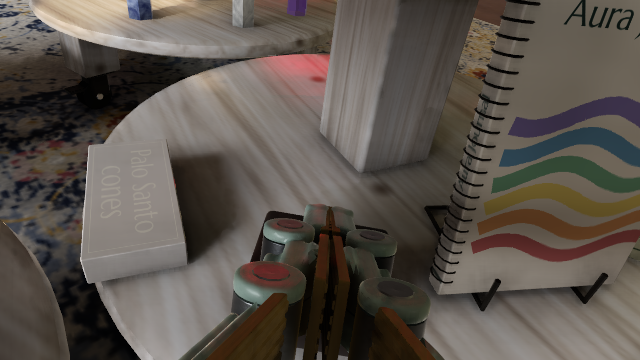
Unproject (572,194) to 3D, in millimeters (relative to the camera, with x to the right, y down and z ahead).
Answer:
(154, 9, 254)

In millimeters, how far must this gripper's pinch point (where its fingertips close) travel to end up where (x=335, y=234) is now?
26

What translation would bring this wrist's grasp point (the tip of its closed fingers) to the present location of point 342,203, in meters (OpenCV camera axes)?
(0.016, -0.013, 0.155)

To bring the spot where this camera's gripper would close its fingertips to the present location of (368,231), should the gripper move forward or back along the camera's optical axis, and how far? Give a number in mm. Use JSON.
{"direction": "back", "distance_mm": 23}

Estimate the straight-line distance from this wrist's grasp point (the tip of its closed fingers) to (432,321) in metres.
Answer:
0.114

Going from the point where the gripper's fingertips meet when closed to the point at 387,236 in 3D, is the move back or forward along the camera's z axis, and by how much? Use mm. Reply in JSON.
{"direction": "back", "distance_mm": 25}

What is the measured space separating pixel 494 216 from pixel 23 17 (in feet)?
4.267

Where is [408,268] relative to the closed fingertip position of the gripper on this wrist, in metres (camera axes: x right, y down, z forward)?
(0.061, 0.031, 0.104)

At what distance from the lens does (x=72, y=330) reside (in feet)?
1.360

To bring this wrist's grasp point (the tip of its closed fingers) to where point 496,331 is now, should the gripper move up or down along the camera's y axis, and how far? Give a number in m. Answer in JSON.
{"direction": "down", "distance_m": 0.064}

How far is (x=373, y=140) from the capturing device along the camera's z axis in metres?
0.369

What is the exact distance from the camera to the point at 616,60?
21.6 cm

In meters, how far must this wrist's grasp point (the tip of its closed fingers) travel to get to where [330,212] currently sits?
0.018

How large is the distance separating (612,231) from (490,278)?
8.7 cm

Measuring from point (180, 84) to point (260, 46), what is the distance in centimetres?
19.9

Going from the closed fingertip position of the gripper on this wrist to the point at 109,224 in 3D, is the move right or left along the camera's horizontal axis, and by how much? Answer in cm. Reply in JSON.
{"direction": "left", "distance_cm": 13.9}

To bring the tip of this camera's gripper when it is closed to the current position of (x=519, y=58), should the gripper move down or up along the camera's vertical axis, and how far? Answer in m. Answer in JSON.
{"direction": "up", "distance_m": 0.093}

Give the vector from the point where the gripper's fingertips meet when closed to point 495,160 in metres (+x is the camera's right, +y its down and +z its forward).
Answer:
(0.095, -0.044, 0.034)

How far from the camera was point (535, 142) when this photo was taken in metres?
0.231

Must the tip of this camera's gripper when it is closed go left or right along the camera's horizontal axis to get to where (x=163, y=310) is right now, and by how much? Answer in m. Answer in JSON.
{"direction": "left", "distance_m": 0.096}
